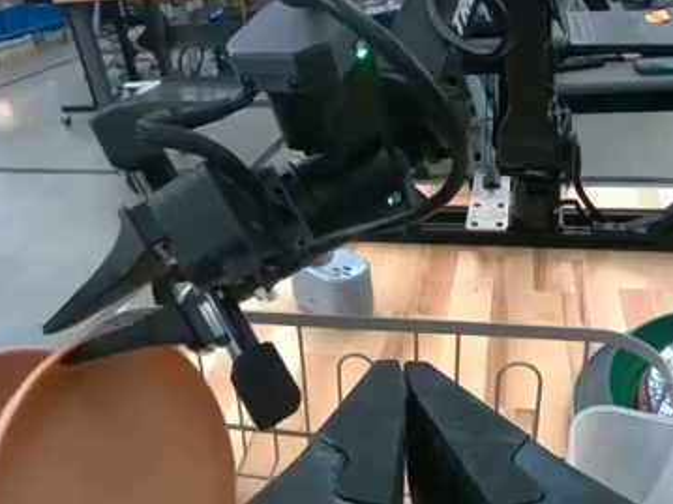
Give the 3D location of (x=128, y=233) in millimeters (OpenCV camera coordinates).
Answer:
(-104, -9, 306)

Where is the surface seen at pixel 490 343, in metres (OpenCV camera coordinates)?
(0.149, 0.089, 0.580)

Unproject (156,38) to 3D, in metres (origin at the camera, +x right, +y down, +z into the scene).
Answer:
(-1.015, -1.205, 3.500)

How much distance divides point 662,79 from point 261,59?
3.338 feet

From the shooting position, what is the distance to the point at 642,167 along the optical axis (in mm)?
2778

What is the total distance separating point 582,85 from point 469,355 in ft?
2.362

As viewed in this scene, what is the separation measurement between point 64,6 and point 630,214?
2.969m

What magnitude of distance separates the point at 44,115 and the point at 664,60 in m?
4.328

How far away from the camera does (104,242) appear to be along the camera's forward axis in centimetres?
271.0

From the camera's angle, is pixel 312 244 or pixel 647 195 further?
pixel 647 195

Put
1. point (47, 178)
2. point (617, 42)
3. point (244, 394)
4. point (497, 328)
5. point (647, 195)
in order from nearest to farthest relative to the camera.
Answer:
point (244, 394) → point (497, 328) → point (647, 195) → point (617, 42) → point (47, 178)

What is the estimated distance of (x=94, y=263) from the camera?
2557 millimetres

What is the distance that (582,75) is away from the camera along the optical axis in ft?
3.706

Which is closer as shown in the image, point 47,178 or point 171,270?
point 171,270

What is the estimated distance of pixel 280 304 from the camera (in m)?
0.674

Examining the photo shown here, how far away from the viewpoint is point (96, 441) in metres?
0.330

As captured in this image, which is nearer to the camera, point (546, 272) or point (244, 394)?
point (244, 394)

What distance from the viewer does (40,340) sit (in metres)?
2.134

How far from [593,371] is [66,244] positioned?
105.13 inches

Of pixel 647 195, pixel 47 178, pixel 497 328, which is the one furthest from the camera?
pixel 47 178

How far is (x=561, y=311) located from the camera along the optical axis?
0.615m

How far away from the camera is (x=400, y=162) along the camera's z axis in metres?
0.330

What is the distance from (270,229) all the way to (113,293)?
8.9cm
